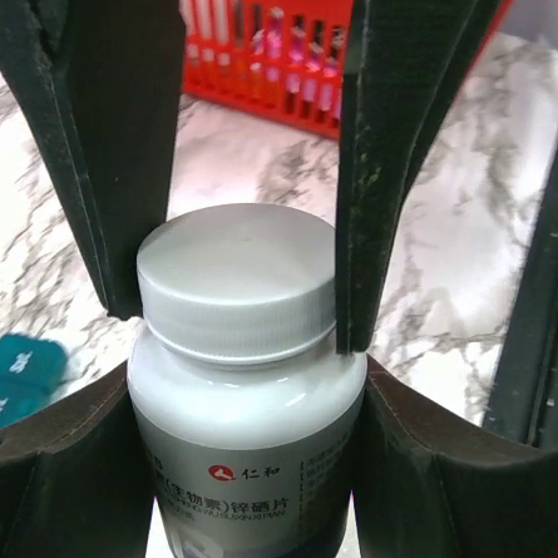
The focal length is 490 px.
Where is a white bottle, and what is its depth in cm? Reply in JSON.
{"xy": [246, 399], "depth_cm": 8.4}
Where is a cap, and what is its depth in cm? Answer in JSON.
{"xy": [236, 277], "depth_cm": 7.9}
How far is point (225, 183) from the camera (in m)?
0.403
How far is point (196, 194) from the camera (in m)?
0.395
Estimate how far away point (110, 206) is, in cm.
8.1
